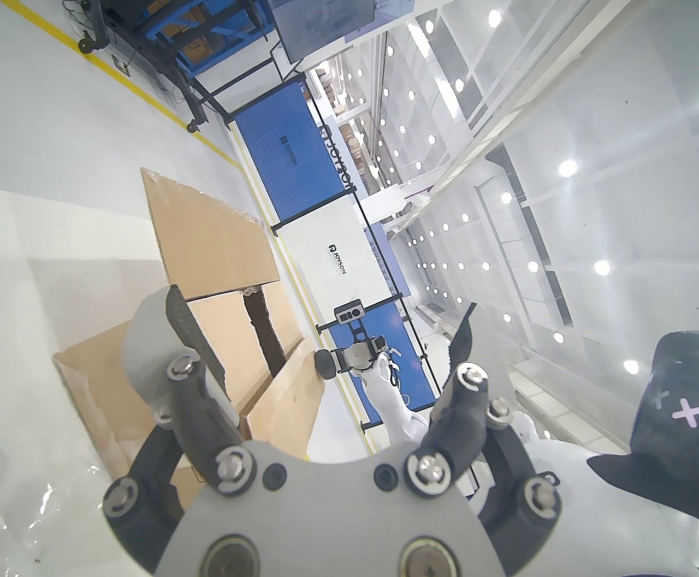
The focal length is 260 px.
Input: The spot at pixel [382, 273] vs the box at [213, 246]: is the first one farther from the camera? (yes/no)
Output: yes
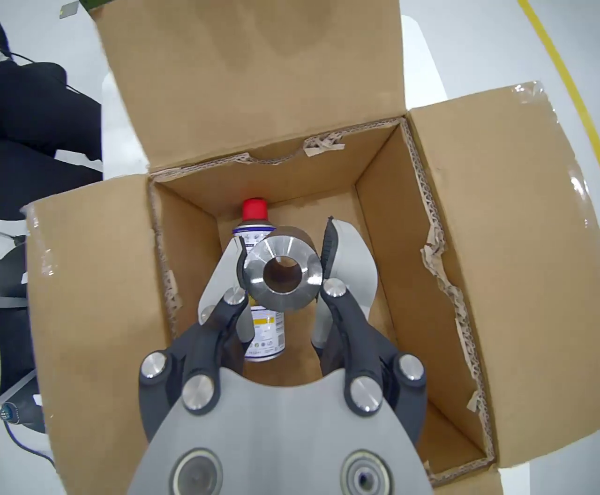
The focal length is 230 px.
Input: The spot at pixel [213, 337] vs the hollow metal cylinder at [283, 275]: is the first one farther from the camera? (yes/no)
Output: no
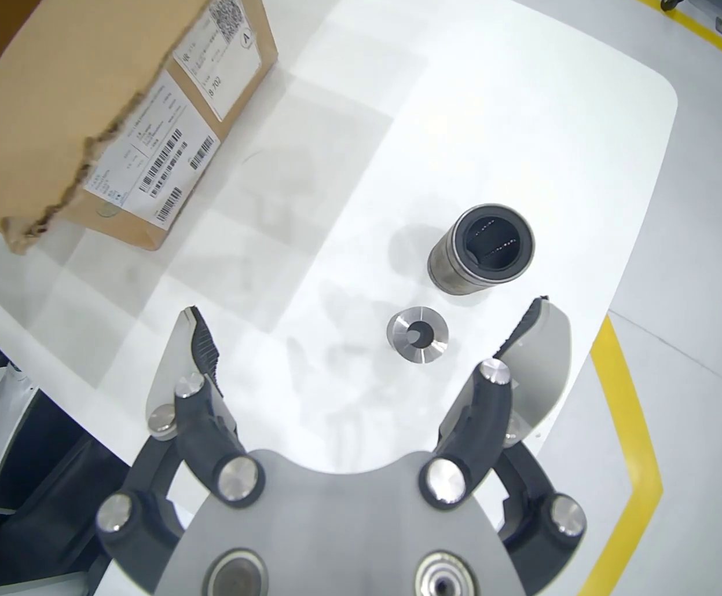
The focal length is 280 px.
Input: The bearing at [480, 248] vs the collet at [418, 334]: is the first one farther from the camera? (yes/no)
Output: yes
